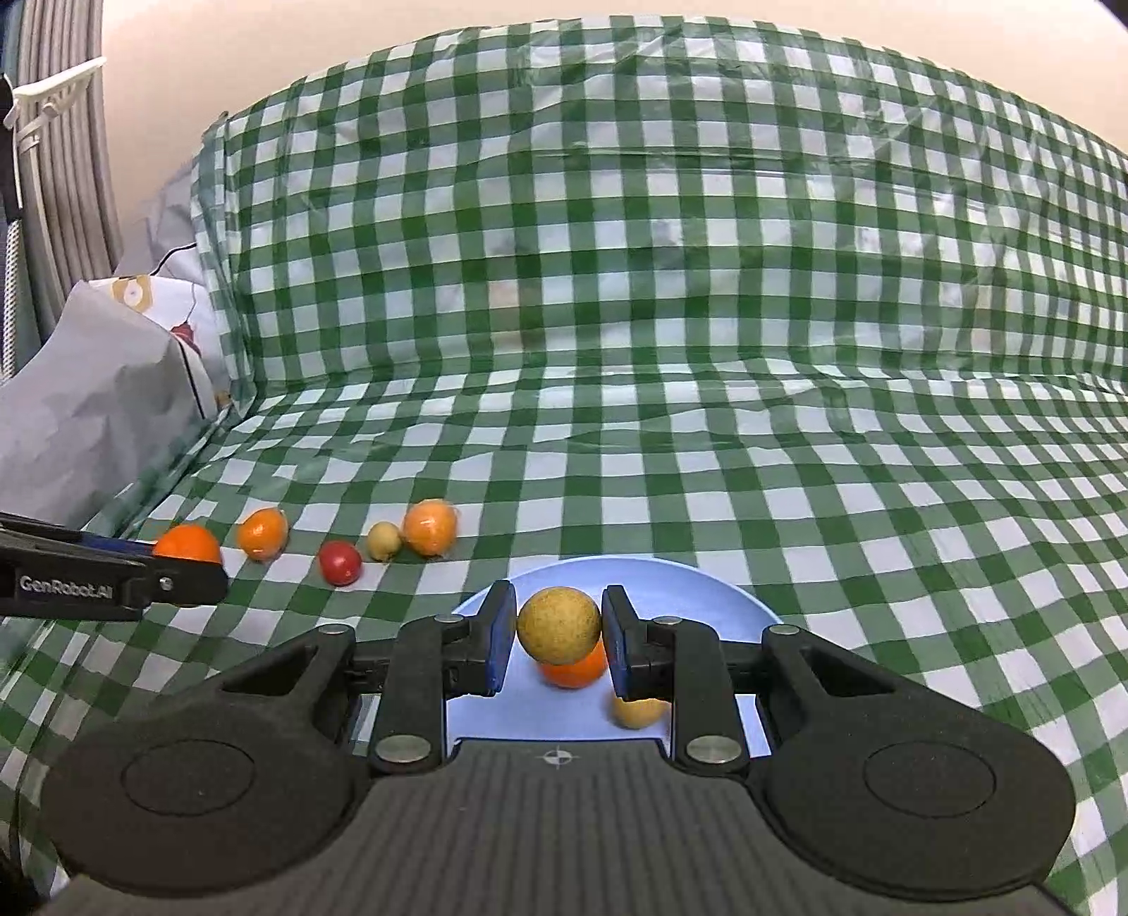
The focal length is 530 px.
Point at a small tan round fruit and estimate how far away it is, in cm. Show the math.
Location: (558, 621)
Edge pixels: (558, 587), (558, 664)
Apparent size = 664 - 587 = 77 px
Actual size ≈ 1.9 cm
Depth = focal length × actual size / apparent size = 530 × 1.9 / 77 = 13.1 cm
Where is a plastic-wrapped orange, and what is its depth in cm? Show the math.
Location: (428, 526)
Edge pixels: (428, 499), (428, 556)
Apparent size = 556 - 499 = 57 px
Actual size ≈ 4.0 cm
Depth = focal length × actual size / apparent size = 530 × 4.0 / 57 = 37.2 cm
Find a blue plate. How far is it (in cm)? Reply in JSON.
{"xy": [530, 710], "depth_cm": 24.9}
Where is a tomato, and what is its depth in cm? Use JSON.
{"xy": [338, 561], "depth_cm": 33.7}
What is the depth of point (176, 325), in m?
0.49
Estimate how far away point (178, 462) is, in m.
0.47
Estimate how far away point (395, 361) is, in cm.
60.2
